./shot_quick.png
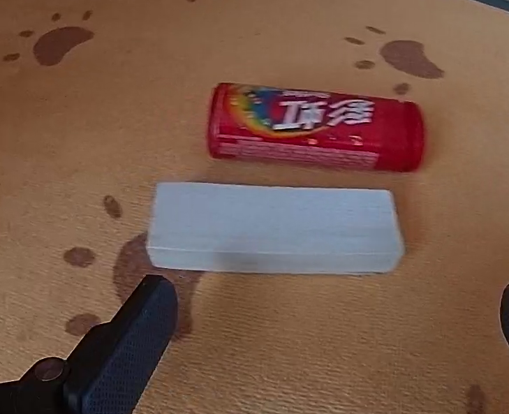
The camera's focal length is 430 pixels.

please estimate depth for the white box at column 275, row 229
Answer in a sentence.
The z-distance from the camera to the white box at column 275, row 229 is 6 inches.
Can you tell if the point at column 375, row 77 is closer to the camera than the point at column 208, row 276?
no
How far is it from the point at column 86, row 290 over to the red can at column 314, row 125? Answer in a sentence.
Measured point to point, the point at column 86, row 290 and the red can at column 314, row 125 are 4 inches apart.
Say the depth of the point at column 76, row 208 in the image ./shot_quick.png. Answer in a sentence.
From where the picture was taken, the point at column 76, row 208 in the image ./shot_quick.png is about 7 inches away.
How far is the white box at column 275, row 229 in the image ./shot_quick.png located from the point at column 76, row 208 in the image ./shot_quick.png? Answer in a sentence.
Between the white box at column 275, row 229 in the image ./shot_quick.png and the point at column 76, row 208 in the image ./shot_quick.png, the distance is 3 inches.
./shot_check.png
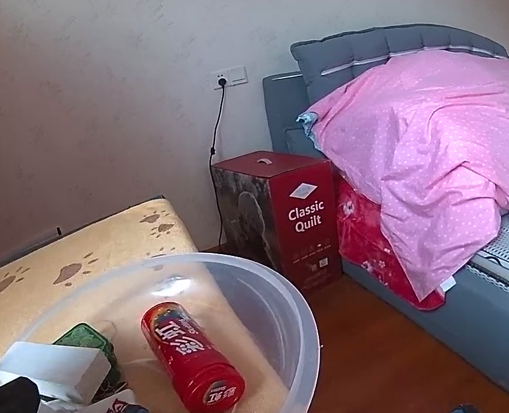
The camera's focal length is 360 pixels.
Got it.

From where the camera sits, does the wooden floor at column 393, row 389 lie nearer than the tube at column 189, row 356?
no
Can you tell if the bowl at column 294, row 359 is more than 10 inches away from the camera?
no
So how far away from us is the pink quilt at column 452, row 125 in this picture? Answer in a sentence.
From the viewpoint of this photo, the pink quilt at column 452, row 125 is 35 inches away.
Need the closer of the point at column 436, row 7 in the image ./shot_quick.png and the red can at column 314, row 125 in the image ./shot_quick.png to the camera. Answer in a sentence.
From the camera's viewpoint, the closer of the point at column 436, row 7 in the image ./shot_quick.png and the red can at column 314, row 125 in the image ./shot_quick.png is the red can at column 314, row 125 in the image ./shot_quick.png.
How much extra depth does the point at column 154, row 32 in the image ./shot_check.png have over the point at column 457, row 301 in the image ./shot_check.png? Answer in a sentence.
Along the viewing axis, the point at column 154, row 32 in the image ./shot_check.png lies beyond the point at column 457, row 301 in the image ./shot_check.png by 23 inches.
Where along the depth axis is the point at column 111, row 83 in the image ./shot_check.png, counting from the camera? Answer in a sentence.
Looking through the camera, the point at column 111, row 83 in the image ./shot_check.png is about 58 inches away.
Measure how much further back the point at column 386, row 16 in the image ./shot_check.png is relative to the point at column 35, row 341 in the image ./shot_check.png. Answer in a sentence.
Measured from the camera, the point at column 386, row 16 in the image ./shot_check.png sits behind the point at column 35, row 341 in the image ./shot_check.png by 65 inches.
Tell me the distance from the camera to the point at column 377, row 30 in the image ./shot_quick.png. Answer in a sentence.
Judging by eye, the point at column 377, row 30 in the image ./shot_quick.png is 10 inches from the camera.
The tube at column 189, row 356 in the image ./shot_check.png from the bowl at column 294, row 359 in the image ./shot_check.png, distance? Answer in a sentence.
The distance separating the tube at column 189, row 356 in the image ./shot_check.png and the bowl at column 294, row 359 in the image ./shot_check.png is roughly 2 inches.
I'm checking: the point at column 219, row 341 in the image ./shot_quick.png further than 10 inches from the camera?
no
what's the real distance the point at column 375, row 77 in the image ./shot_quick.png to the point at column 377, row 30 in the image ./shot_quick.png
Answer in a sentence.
Measured point to point, the point at column 375, row 77 in the image ./shot_quick.png and the point at column 377, row 30 in the image ./shot_quick.png are 2 inches apart.
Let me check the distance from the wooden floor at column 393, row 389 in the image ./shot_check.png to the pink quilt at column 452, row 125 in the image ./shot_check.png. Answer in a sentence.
The distance separating the wooden floor at column 393, row 389 in the image ./shot_check.png and the pink quilt at column 452, row 125 in the image ./shot_check.png is roughly 31 inches.
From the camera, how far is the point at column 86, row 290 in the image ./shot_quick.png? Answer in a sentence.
Measured from the camera, the point at column 86, row 290 in the image ./shot_quick.png is 6 inches away.
